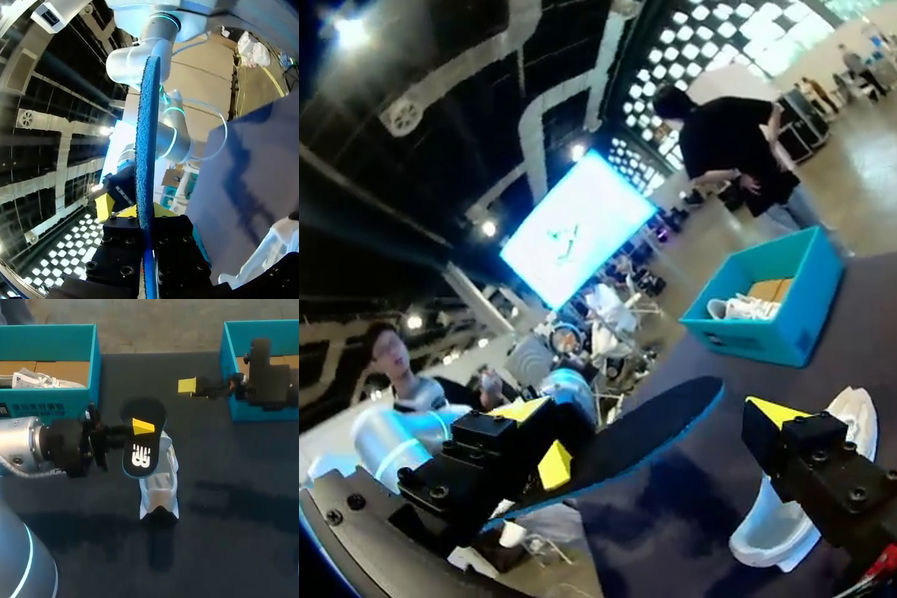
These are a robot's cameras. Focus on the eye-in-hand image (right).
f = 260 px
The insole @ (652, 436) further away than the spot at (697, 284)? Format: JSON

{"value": false}

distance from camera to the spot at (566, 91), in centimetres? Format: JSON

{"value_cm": 442.2}

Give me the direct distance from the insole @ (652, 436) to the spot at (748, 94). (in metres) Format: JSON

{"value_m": 5.833}

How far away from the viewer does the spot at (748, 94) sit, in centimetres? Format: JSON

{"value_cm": 328.6}

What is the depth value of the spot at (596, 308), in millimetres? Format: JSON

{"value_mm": 2766}

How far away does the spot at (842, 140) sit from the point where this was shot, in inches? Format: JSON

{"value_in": 95.4}

